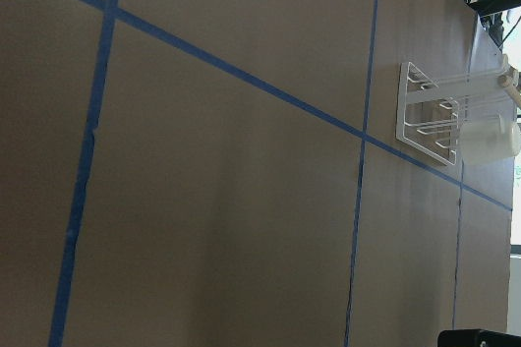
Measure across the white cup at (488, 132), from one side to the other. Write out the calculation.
Physical span ≈ 7.3 cm
Opposite edges: (485, 116), (494, 160)
Span in pixels = √((494 − 485)² + (160 − 116)²) = 45 px
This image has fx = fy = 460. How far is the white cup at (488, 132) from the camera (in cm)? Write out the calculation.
Depth = focal length × physical span / span in pixels = 460 × 7.3 / 45 = 74.6 cm
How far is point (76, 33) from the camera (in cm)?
35.2
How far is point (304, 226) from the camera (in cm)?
57.2
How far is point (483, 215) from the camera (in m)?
1.103
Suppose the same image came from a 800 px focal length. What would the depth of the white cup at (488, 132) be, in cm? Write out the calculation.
Depth = focal length × physical span / span in pixels = 800 × 7.3 / 45 = 129.8 cm
